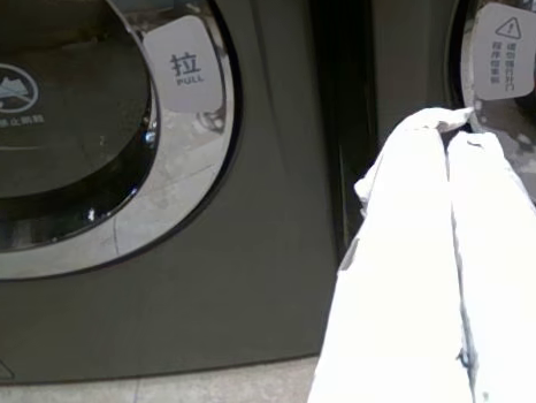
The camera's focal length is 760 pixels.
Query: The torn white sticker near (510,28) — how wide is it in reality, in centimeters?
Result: Approx. 5.5 centimeters
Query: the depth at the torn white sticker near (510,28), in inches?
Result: Approx. 24.0 inches
